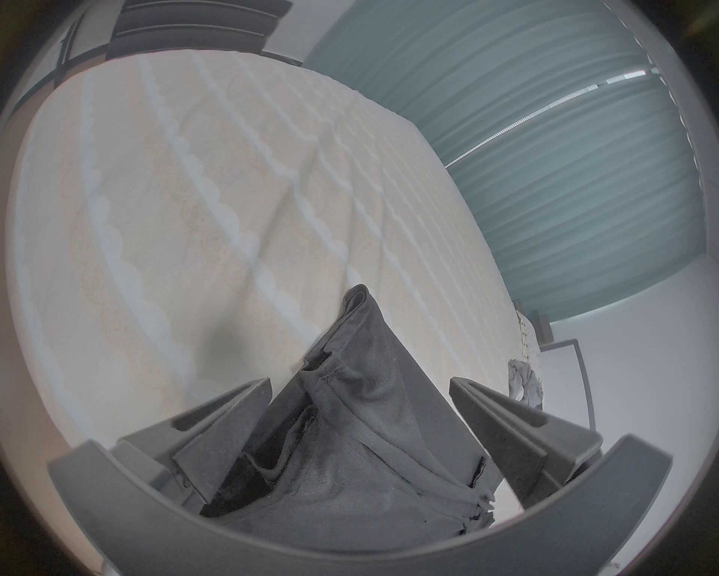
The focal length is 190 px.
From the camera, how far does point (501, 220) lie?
48.02 inches

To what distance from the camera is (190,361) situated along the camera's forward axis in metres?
0.083

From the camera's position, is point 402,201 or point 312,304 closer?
point 312,304

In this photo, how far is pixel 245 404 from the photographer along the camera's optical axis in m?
0.068

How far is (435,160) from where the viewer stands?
85.8cm

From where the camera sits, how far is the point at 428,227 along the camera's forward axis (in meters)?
0.374

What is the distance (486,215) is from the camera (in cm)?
126.8

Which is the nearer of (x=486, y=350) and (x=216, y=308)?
(x=216, y=308)

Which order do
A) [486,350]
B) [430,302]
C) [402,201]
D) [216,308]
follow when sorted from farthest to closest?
[486,350], [402,201], [430,302], [216,308]

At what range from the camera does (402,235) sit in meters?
0.286

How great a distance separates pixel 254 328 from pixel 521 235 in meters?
1.759

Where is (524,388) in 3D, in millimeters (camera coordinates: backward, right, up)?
(-528, 612, -368)

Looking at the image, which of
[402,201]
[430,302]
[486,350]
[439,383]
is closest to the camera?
[439,383]

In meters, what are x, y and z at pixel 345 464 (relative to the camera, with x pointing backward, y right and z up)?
(-0.105, -0.009, -0.120)

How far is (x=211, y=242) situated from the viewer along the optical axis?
0.357 ft

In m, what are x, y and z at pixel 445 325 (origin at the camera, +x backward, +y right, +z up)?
(-0.296, 0.140, -0.060)

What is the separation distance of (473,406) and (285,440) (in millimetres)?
107

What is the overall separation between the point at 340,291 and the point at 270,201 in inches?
3.89

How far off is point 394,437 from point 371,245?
0.643 feet

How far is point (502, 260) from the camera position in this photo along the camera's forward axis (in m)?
1.378

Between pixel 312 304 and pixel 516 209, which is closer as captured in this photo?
pixel 312 304

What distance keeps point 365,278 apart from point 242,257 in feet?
0.384

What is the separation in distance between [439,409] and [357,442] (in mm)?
133
